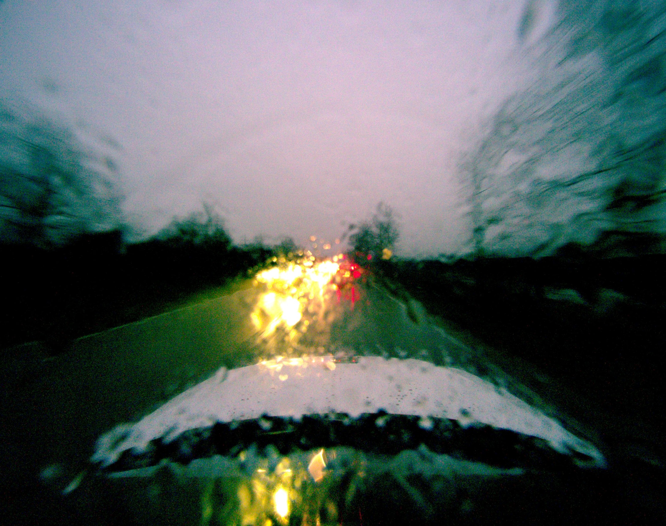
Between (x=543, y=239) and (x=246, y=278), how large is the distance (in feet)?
72.1

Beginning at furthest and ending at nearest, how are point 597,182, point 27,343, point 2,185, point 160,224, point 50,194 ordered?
point 160,224 > point 50,194 > point 2,185 > point 597,182 > point 27,343

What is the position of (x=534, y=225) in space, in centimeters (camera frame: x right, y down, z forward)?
(787, -140, 995)

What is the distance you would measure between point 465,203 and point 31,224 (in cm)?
1907

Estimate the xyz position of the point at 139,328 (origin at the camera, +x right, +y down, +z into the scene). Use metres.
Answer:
(-4.91, 1.63, 6.16)

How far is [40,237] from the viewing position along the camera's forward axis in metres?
8.95

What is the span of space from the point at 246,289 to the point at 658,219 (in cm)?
1574

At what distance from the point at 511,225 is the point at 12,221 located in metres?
19.9

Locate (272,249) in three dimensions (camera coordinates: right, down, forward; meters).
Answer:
(-9.46, -1.70, 36.24)

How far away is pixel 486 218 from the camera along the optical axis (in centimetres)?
1240

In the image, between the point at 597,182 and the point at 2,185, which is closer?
the point at 597,182

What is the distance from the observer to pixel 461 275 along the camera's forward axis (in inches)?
582

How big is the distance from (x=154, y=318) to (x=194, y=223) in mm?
14236

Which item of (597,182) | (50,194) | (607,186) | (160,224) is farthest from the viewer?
(160,224)

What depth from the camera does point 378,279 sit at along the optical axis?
20.6 m

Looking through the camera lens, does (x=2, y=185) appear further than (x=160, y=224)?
No

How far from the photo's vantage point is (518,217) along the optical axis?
1119 cm

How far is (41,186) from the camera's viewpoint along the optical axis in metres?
9.00

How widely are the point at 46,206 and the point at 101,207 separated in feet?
5.59

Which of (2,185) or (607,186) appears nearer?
(607,186)

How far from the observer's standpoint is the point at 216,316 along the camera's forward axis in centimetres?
726

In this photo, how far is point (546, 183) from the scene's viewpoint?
8.15 metres

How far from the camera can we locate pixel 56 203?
9860 mm
